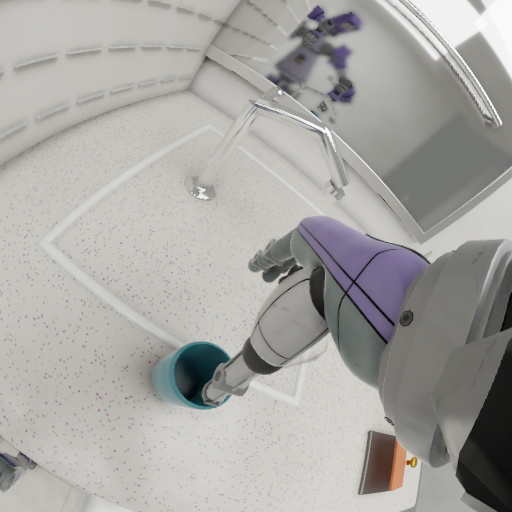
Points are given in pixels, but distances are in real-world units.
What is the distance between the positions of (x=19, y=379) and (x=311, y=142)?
822 millimetres

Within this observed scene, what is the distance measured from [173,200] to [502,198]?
103.9cm

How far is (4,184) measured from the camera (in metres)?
0.203

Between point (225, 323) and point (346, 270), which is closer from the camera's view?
point (346, 270)

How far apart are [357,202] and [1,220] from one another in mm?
894

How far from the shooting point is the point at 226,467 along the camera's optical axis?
0.212m

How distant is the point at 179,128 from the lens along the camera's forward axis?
50.1 cm

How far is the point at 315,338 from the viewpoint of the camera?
9.1 centimetres

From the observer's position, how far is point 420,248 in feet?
2.578

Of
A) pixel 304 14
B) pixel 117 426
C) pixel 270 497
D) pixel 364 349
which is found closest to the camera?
pixel 364 349

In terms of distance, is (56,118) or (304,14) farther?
(304,14)

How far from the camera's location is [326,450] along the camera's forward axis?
0.956 feet

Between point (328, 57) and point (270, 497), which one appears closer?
point (270, 497)

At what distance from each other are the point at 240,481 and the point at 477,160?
948mm

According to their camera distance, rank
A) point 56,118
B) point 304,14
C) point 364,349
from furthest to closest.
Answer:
point 304,14, point 56,118, point 364,349

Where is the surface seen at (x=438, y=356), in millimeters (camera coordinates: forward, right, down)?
(33, 34, 19)

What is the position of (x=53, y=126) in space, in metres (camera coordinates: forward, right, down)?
(0.270, -0.349, -0.223)

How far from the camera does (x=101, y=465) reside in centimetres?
14.3

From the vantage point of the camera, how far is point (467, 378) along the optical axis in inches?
0.59

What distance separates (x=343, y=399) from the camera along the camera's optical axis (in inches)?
14.49

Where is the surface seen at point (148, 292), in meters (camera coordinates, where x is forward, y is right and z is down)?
(0.282, -0.136, 0.046)

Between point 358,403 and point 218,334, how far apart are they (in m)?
0.319

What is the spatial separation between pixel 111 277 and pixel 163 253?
0.276ft
